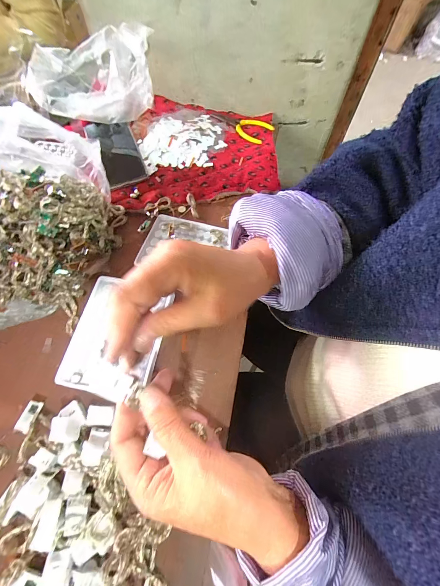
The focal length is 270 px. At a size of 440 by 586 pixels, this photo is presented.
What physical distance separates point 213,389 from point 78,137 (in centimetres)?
36.8

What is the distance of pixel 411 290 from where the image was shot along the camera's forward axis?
0.212m

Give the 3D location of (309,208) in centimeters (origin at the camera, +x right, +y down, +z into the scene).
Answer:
(8.3, -7.8, 25.3)

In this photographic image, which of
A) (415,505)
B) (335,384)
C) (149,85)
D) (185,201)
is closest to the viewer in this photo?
(415,505)

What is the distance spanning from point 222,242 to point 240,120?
29.1 centimetres

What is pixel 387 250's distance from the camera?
0.217m

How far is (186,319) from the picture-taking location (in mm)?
199

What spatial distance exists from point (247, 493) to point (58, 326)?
281 mm

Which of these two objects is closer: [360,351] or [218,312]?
[218,312]

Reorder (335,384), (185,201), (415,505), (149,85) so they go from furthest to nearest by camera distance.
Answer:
(149,85) → (185,201) → (335,384) → (415,505)

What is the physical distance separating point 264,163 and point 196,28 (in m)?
0.232

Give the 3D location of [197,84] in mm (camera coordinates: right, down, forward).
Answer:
(-41, -382, 498)

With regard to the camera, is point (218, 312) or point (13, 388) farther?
point (13, 388)

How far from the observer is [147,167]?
18.13 inches

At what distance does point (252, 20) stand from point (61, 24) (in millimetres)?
716

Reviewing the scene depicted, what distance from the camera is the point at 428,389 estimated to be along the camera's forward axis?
0.660ft

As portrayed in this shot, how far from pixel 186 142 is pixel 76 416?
44.4 centimetres

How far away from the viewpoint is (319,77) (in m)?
0.472

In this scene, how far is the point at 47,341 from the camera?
328 millimetres

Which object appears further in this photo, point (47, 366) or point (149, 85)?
point (149, 85)

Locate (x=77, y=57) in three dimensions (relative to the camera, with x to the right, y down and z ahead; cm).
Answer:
(-26.3, -43.4, 50.1)

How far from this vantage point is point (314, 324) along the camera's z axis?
1.035ft

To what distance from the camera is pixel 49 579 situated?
0.219m
